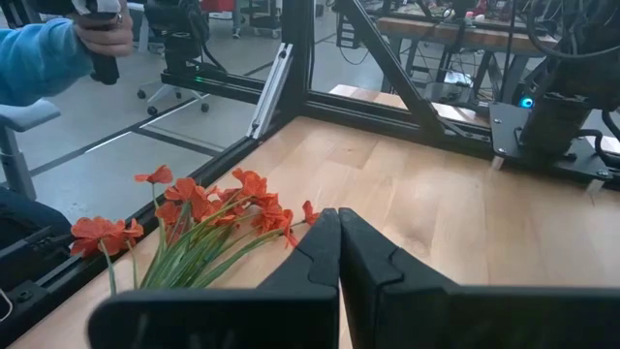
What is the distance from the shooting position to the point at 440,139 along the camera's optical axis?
43.5 centimetres

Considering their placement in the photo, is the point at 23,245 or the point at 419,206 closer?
the point at 23,245

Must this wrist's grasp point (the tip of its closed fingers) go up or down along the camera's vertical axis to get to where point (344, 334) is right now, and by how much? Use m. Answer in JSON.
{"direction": "down", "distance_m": 0.091}

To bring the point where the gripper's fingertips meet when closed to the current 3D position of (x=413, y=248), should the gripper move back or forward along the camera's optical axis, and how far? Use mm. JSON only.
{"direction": "forward", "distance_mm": 171}

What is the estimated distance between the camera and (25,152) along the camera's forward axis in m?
1.797

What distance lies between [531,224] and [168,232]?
1.141 feet

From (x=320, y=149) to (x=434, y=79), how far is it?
2.886 metres

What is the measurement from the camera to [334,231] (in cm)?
8.5

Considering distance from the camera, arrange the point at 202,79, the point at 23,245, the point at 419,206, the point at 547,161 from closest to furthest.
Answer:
1. the point at 23,245
2. the point at 419,206
3. the point at 547,161
4. the point at 202,79

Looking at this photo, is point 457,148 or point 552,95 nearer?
point 552,95

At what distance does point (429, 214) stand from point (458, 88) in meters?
2.725

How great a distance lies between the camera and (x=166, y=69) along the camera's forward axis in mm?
585

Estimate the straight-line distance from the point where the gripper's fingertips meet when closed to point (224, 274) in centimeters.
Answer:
16.8

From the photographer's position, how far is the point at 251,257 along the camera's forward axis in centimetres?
26.1

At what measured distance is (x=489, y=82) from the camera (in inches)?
89.58

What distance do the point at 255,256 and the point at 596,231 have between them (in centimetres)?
33.6

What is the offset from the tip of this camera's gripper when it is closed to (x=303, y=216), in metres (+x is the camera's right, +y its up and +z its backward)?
(-0.016, -0.025, -0.199)

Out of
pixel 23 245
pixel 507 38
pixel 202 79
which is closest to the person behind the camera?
pixel 23 245

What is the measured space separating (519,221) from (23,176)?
3.382 feet

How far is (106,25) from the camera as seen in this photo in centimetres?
37.0

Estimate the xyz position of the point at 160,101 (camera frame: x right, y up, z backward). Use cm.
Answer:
(-118.2, 56.1, -249.2)

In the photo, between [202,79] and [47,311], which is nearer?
[47,311]

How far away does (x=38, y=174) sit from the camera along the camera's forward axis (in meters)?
1.629

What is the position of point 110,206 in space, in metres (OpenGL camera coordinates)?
(-0.918, -0.163, -1.448)

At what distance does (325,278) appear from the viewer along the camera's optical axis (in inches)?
2.40

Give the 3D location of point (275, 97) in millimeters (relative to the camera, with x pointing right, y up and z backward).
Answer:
(-48, 107, -451)

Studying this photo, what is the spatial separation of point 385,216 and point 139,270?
222mm
